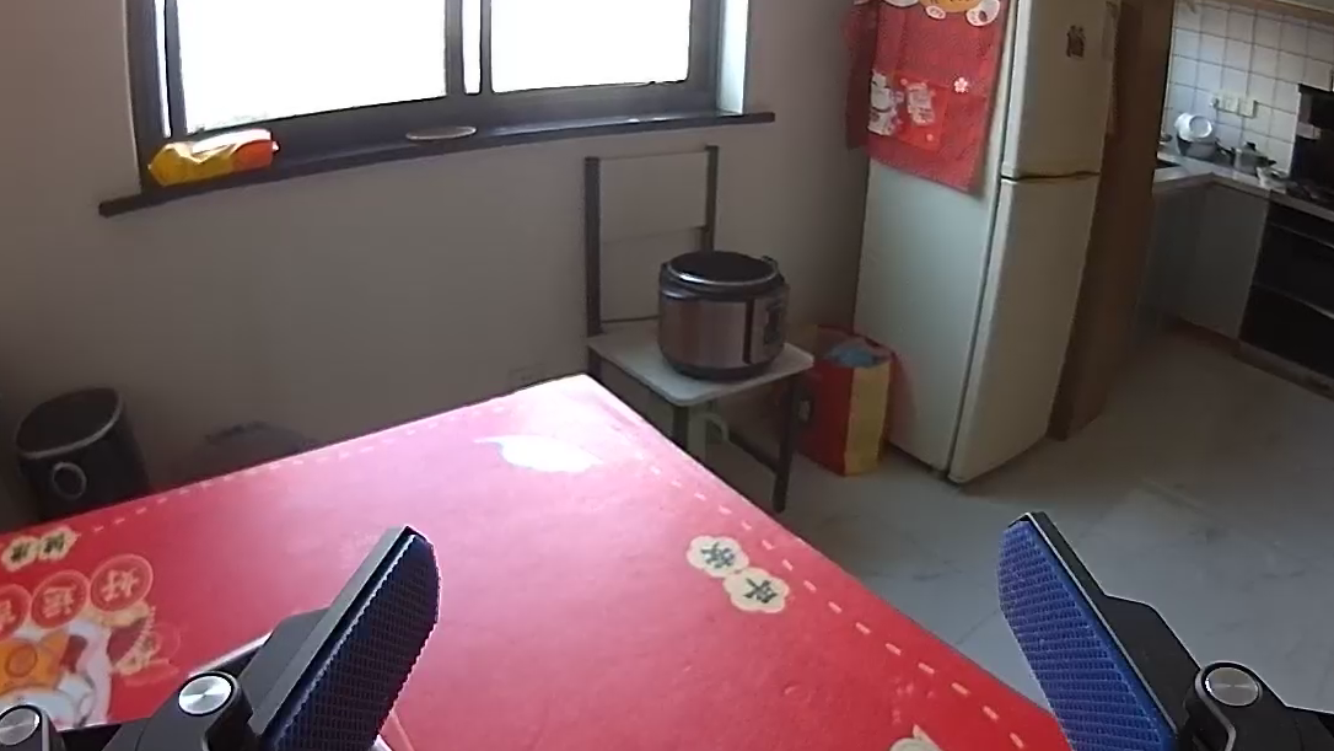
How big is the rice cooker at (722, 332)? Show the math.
True size ≈ 28.8 cm
Opposite edges: (721, 380), (724, 251)
Size in the image = √((724 − 721)² + (380 − 251)²) = 129 px
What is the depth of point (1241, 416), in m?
2.375
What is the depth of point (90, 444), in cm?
93.8
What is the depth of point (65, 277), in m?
1.015
